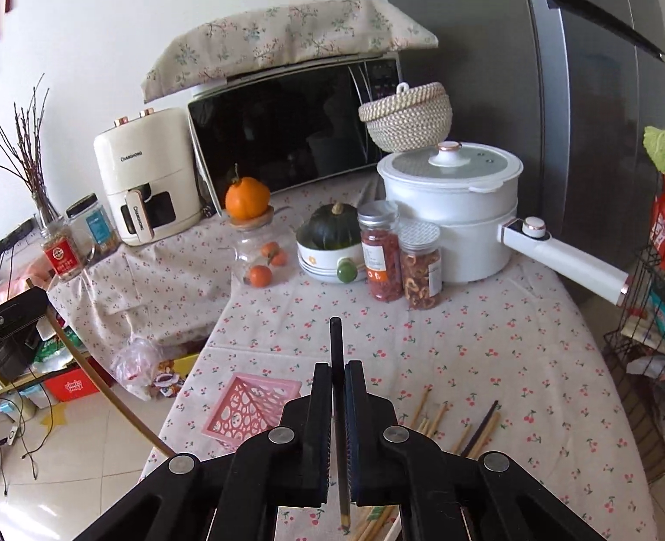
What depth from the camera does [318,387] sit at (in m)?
0.098

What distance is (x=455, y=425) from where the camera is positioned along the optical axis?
30.3 cm

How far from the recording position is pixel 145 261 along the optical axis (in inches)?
26.09

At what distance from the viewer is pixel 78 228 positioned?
59.3 cm

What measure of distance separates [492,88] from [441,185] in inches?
16.10

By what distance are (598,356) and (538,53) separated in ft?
1.781

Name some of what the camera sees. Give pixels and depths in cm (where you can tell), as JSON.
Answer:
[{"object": "bench", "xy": [488, 339], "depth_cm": 39.1}, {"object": "black chopstick", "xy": [336, 339]}, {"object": "pink basket", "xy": [250, 406], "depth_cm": 31.1}]

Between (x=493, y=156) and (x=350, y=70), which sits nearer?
(x=493, y=156)

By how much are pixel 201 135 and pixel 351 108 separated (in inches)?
12.50

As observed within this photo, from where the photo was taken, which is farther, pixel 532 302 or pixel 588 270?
pixel 532 302

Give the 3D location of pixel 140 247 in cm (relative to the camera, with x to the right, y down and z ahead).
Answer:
(-46.0, -6.0, 66.5)

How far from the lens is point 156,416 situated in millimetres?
733

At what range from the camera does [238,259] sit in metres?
0.569

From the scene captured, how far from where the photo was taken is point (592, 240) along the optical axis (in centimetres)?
62.1

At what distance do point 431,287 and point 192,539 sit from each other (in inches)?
17.03

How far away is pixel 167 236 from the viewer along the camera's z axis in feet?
2.214

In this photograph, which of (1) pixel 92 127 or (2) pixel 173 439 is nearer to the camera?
(2) pixel 173 439

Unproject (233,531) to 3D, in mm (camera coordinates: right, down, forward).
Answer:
(-19, 49, 43)
